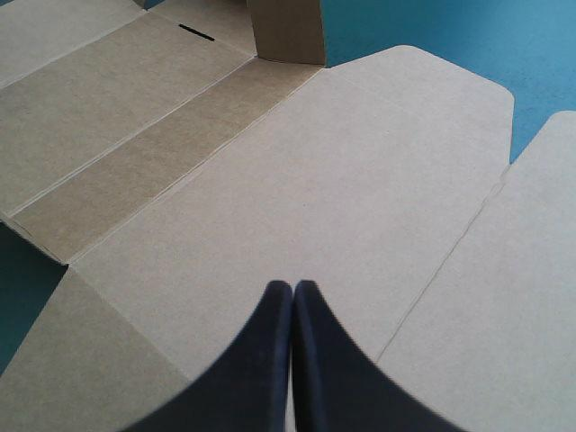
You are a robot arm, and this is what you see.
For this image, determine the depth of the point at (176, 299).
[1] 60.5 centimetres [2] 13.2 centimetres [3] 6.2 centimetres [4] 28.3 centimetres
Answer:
[4]
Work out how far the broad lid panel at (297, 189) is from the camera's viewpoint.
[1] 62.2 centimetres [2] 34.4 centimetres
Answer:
[2]
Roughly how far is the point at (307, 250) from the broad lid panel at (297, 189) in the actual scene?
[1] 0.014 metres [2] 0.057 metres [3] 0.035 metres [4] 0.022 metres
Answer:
[2]
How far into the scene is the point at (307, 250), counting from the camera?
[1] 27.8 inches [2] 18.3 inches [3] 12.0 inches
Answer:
[3]
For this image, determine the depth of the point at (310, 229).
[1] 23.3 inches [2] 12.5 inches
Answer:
[2]
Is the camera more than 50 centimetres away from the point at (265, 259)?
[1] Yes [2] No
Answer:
[2]
